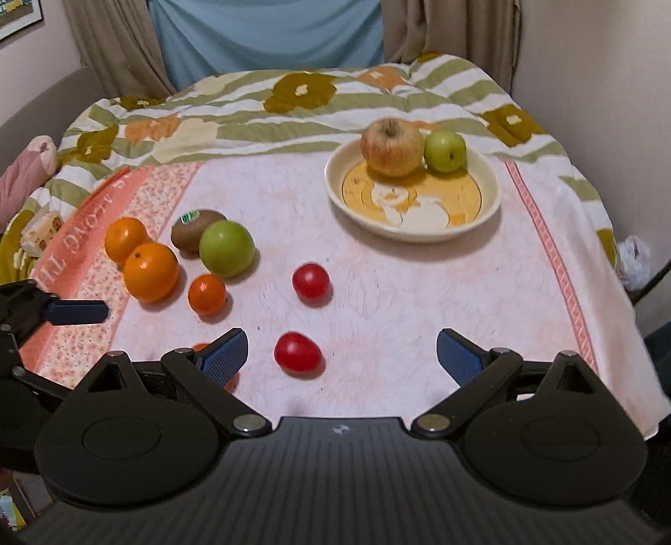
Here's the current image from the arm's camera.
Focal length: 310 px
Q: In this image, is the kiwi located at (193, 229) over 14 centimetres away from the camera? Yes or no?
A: Yes
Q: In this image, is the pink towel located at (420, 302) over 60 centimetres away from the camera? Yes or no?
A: No
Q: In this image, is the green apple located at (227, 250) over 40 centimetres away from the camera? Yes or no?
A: No
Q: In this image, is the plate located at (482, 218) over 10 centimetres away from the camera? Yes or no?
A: Yes
